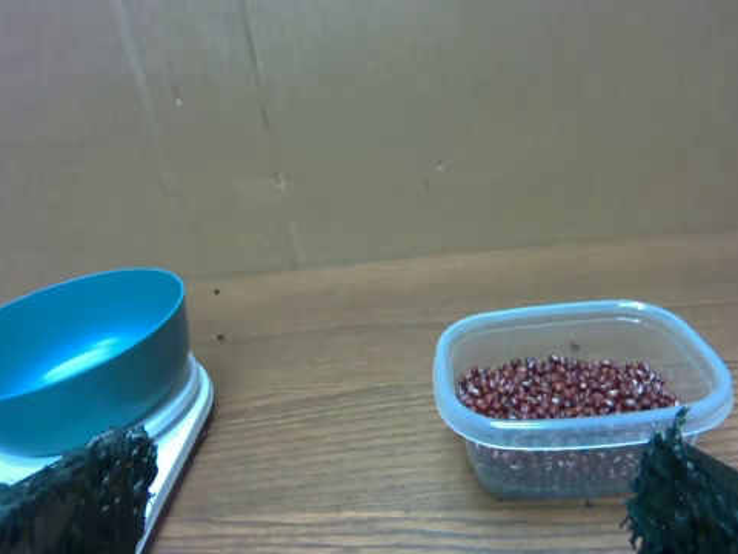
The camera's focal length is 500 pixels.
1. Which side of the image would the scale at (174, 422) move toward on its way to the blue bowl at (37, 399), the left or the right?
left
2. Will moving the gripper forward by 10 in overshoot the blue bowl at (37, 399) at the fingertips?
yes
